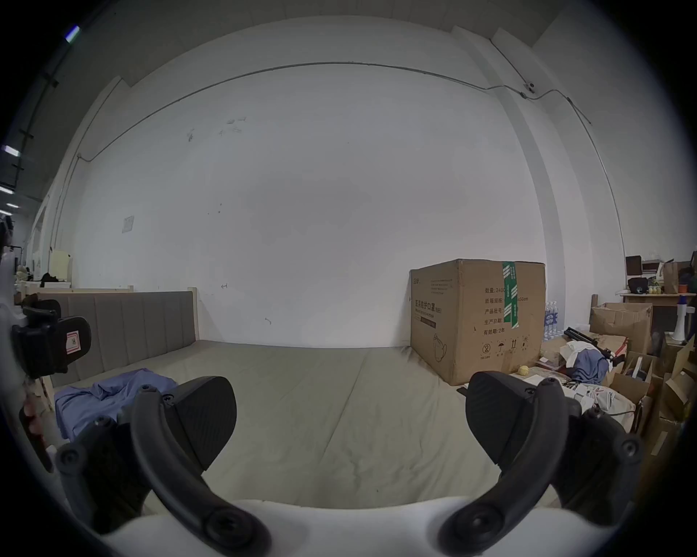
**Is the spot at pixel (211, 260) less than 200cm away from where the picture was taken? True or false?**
True.

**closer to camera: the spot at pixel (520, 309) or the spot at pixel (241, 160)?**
The spot at pixel (520, 309).

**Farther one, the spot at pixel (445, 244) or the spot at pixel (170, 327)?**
The spot at pixel (445, 244).

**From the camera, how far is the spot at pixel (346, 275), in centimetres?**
Roughly 130cm.

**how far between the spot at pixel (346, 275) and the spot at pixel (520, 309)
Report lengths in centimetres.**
Roughly 98cm.

